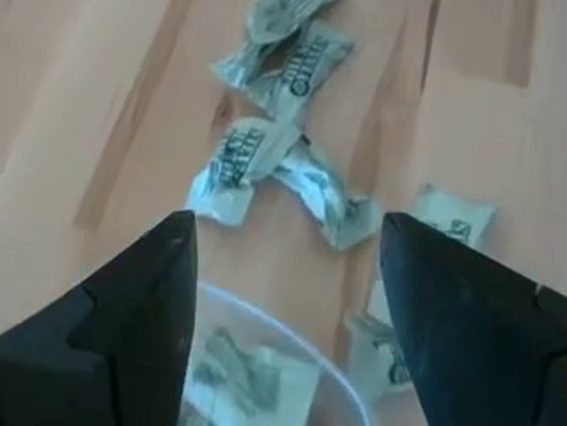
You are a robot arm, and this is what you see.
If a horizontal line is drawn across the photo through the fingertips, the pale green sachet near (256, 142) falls above it.
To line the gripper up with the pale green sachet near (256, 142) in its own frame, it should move 0.4cm left and 2.8cm down.
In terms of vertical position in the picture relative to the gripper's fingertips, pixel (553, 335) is further down.
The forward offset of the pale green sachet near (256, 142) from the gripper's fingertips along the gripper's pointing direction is 12.4cm.
